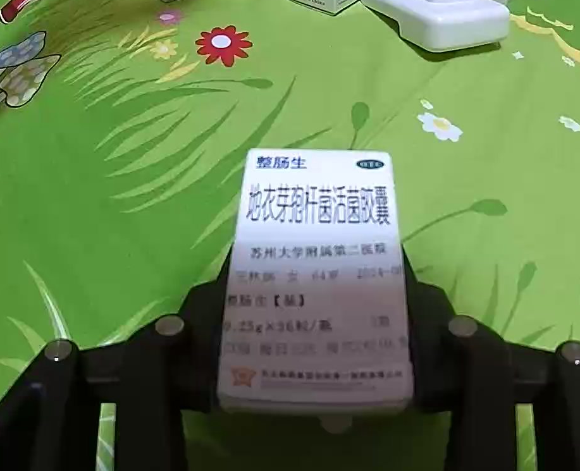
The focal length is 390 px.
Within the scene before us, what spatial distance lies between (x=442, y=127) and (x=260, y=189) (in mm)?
102

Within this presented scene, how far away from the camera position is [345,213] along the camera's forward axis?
93mm

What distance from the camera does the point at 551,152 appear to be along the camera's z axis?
14.7 centimetres

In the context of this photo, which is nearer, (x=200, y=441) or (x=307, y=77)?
(x=200, y=441)

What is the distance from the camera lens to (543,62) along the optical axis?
18.0 centimetres

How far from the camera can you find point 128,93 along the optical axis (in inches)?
7.15

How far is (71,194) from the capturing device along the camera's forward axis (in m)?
0.152

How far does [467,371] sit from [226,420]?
2.88 inches

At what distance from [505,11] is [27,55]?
323 mm

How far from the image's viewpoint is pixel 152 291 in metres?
0.130

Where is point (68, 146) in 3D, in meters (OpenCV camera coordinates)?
(-0.109, -0.038, 0.165)

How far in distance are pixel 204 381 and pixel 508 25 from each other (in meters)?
0.226

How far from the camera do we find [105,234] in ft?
0.464

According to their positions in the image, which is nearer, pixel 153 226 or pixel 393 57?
pixel 153 226

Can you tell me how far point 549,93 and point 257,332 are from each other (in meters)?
0.194

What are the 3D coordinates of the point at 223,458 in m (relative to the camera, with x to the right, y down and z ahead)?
(-0.021, 0.069, 0.103)

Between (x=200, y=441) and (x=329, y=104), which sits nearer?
(x=200, y=441)

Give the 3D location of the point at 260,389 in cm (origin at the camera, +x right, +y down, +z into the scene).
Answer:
(-0.6, 3.3, 7.7)

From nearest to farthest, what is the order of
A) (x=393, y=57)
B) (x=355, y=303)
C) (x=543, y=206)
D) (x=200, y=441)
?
(x=355, y=303) < (x=200, y=441) < (x=543, y=206) < (x=393, y=57)

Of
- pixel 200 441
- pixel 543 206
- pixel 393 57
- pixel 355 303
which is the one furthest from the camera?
pixel 393 57

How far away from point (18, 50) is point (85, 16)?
2.42 inches

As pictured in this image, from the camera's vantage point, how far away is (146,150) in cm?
16.1

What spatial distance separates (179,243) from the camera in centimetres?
13.9
